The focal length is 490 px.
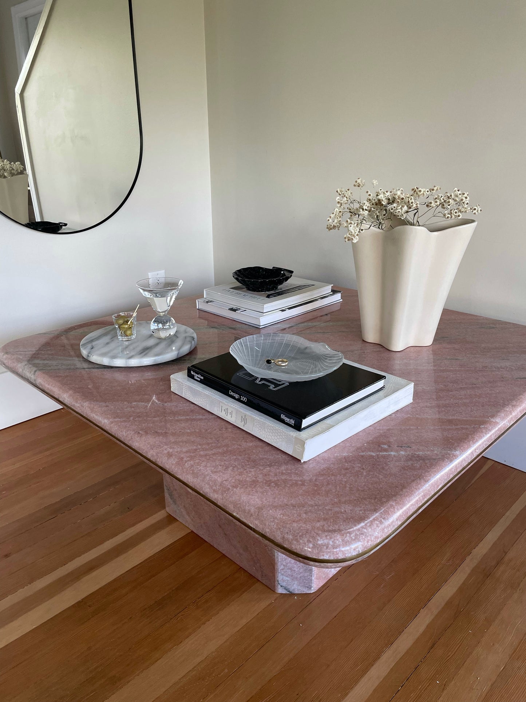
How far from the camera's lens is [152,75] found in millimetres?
1769

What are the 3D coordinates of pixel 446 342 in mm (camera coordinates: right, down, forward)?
(427, -20, 1129)

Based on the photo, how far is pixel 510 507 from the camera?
1.28 metres

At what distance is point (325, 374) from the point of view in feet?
2.56

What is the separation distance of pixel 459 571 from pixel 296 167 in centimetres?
134

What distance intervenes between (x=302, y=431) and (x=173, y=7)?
5.84 ft

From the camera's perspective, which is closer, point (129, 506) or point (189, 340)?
point (189, 340)

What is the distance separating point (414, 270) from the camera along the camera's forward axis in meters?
0.99

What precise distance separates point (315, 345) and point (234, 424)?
0.82 feet

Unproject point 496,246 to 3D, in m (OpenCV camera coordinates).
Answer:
(0.63, -0.28, 1.31)

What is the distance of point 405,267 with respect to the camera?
0.98 metres

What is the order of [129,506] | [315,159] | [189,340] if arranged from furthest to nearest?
[315,159] > [129,506] > [189,340]

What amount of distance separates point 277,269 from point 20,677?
3.71ft

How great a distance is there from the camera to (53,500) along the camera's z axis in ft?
4.38

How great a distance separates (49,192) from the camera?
1.61 metres

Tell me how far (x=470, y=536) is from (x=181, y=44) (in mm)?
1902

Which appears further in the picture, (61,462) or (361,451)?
(61,462)

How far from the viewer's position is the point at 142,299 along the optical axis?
1.96 metres

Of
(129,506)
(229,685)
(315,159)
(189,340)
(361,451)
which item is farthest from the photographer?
(315,159)

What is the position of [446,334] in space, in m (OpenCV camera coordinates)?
(0.45, -0.04, 1.18)

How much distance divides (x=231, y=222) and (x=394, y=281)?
116 centimetres

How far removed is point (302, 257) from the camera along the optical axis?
1.79m

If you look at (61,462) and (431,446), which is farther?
(61,462)
